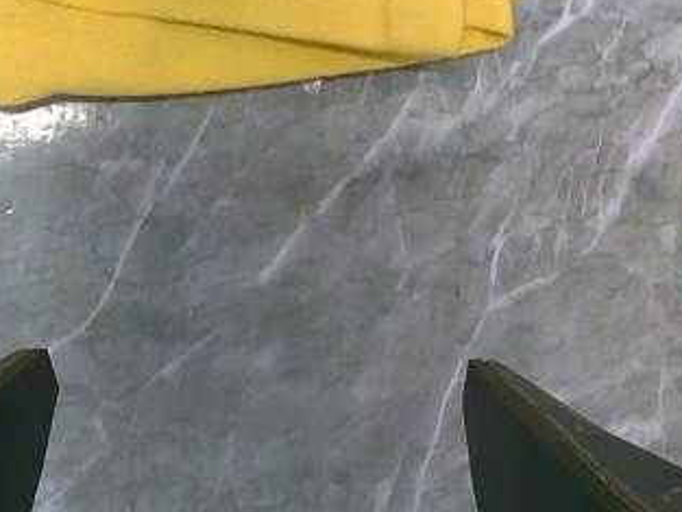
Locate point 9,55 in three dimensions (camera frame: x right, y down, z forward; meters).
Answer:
(-0.091, -0.055, 0.230)

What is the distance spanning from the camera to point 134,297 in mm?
267

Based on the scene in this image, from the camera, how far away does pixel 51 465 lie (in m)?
0.264

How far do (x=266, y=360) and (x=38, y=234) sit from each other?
8.4cm

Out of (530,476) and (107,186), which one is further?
(107,186)

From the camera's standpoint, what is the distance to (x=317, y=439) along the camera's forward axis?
11.46 inches

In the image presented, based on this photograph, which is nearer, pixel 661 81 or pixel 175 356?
pixel 175 356

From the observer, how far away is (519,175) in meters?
0.304

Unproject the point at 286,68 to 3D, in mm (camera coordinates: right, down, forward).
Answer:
(-17, -57, 262)

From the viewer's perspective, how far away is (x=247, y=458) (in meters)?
0.284

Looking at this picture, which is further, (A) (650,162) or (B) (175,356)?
(A) (650,162)

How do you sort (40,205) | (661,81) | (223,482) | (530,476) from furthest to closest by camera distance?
(661,81), (223,482), (40,205), (530,476)

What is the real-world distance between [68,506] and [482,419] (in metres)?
0.176

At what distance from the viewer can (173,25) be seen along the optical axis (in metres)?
0.246

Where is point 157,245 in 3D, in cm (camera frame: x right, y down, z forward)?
(-5.8, -0.3, 26.8)

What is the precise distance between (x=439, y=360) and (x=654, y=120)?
11.9 cm

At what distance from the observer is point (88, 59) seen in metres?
0.237

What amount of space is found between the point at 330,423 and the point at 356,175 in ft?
0.279

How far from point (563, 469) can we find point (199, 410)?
194 millimetres

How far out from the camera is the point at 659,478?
94mm

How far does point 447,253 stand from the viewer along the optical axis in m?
0.299

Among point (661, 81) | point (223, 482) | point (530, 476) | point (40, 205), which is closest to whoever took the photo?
point (530, 476)

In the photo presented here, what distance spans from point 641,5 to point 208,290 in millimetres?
185
